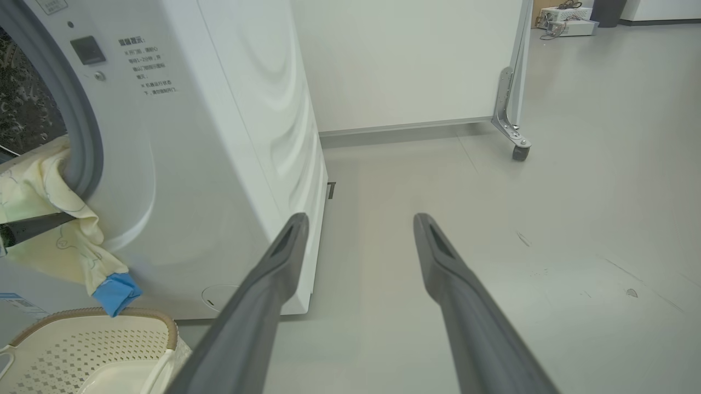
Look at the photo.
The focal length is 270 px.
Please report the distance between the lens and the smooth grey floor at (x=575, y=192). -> approximately 26 inches
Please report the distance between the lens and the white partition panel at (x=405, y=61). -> approximately 31 inches
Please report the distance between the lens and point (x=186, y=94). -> approximately 9 inches
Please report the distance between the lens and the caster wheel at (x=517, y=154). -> approximately 32 inches
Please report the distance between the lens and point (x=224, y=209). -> approximately 12 inches
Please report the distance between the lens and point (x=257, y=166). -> approximately 13 inches
